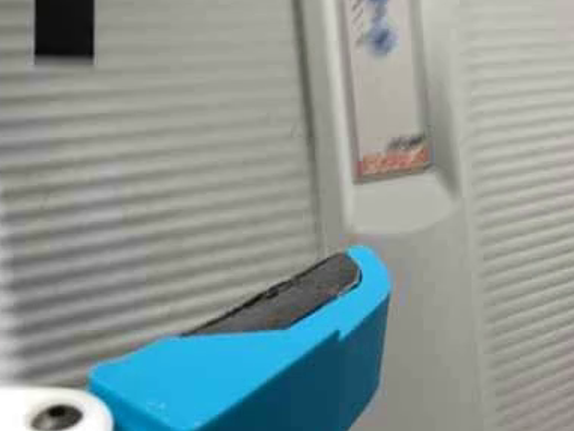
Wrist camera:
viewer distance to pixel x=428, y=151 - 11.7 in
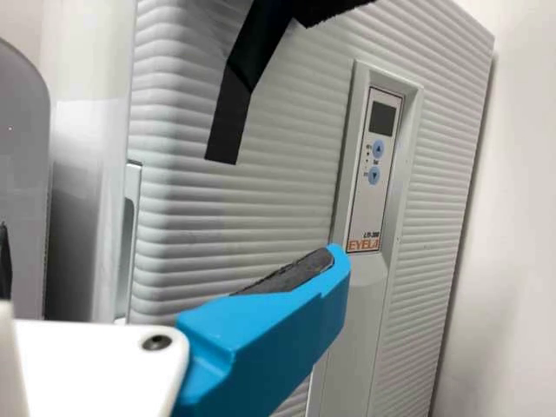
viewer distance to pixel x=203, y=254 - 8.7 in
